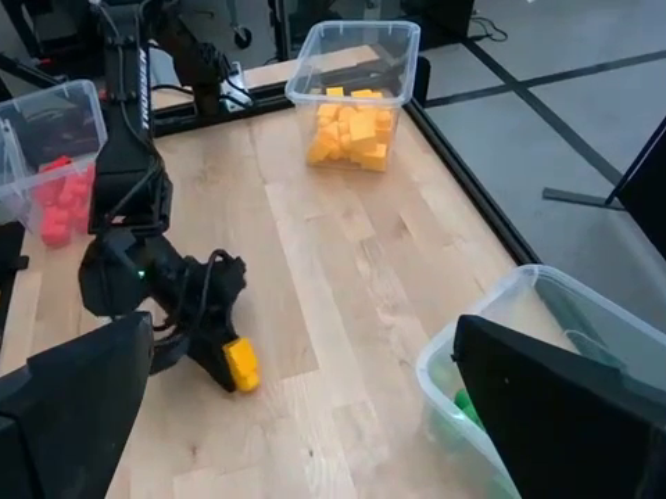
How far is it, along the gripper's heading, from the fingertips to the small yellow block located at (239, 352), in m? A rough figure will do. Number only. 0.35
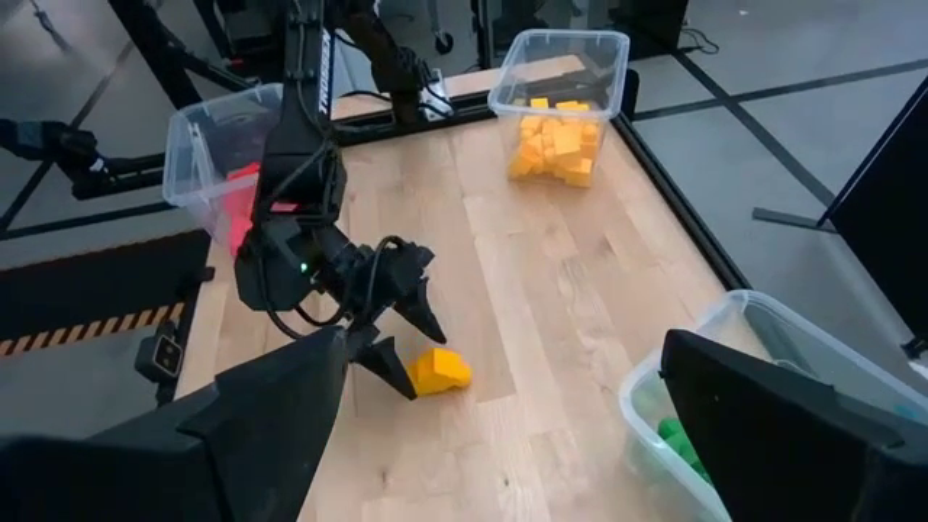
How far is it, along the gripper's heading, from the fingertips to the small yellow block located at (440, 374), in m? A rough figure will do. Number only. 0.35
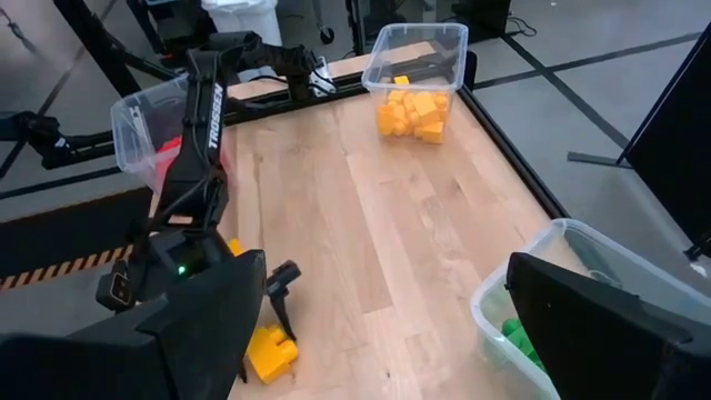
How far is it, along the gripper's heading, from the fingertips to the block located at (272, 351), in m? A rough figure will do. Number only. 0.29
